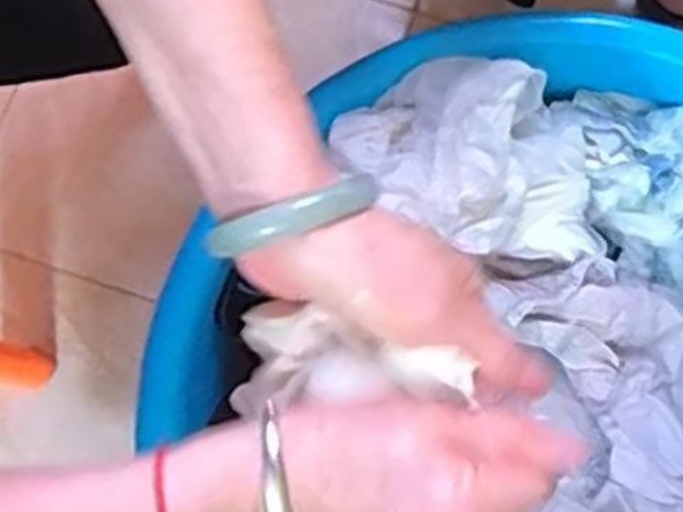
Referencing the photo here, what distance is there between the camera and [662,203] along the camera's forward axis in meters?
0.60

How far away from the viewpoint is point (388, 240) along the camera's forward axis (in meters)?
0.34

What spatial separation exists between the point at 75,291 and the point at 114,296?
1.31 inches

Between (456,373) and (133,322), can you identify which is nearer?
(456,373)

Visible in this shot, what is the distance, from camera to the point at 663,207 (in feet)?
1.99

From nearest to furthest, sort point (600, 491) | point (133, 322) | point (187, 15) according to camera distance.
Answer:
point (187, 15)
point (600, 491)
point (133, 322)

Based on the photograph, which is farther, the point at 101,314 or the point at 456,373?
the point at 101,314

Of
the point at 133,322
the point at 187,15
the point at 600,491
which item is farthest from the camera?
the point at 133,322

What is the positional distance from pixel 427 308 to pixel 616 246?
0.32m

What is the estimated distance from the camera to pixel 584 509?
1.936 ft

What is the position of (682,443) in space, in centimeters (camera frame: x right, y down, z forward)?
(21.9, 12.1, 57.8)

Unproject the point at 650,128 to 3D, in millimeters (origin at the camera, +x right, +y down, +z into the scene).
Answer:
(212, -87, 606)

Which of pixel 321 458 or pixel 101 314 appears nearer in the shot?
pixel 321 458

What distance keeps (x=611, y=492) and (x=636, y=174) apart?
0.21 metres

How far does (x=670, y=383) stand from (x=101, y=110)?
508 mm

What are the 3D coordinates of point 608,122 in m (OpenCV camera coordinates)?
(0.185, -0.092, 0.614)

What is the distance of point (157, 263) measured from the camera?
78.1 cm

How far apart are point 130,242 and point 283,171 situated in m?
0.48

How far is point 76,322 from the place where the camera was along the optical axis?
786 millimetres

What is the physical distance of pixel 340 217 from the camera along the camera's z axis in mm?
338

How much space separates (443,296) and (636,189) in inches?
12.34

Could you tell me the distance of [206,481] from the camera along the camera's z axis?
0.35m

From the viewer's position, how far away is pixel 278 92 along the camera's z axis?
335 mm
